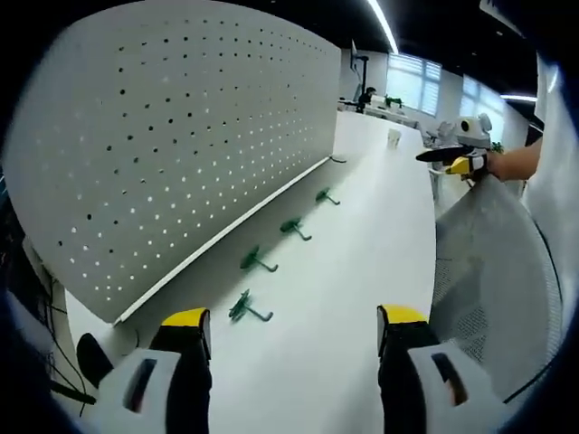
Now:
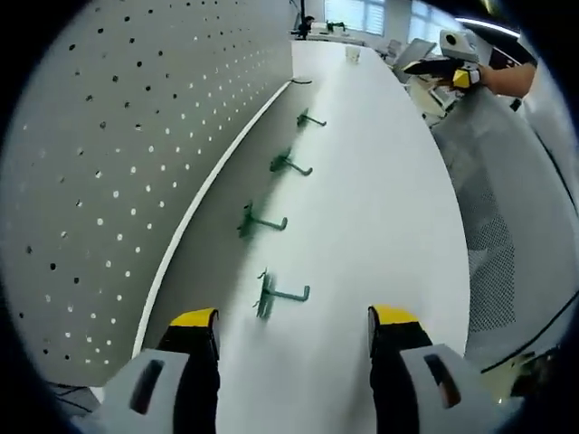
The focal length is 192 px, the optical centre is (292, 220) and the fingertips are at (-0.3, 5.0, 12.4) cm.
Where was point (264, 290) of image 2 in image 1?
[242, 304]
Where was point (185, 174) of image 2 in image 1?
[208, 221]
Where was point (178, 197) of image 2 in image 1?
[198, 235]
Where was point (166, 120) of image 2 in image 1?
[200, 162]
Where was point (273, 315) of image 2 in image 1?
[242, 321]
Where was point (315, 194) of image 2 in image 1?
[310, 254]
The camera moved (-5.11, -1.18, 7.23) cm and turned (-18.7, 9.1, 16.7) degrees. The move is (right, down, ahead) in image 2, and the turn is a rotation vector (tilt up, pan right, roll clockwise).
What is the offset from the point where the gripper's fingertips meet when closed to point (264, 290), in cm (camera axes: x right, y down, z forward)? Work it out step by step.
In image 1: (242, 304)
Lens distortion: too large to triangulate
Depth by eye ≈ 15.7 cm
Right of the camera ≈ -2.4 cm
Down from the camera ≈ 6.0 cm
Offset = (right, down, depth) − fingertips = (-2.4, 6.0, 15.7) − (-0.3, 5.0, 12.4) = (-2.1, 1.0, 3.3) cm
Is that point where the fingertips would close? no
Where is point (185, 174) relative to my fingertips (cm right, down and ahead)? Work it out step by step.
In image 1: (208, 221)
Lens distortion: too large to triangulate
Depth by eye ≈ 18.6 cm
Right of the camera ≈ -11.9 cm
Down from the camera ≈ -5.1 cm
Offset = (right, down, depth) − fingertips = (-11.9, -5.1, 18.6) − (-0.3, 5.0, 12.4) = (-11.6, -10.1, 6.2) cm
Is that point where the fingertips would close? no
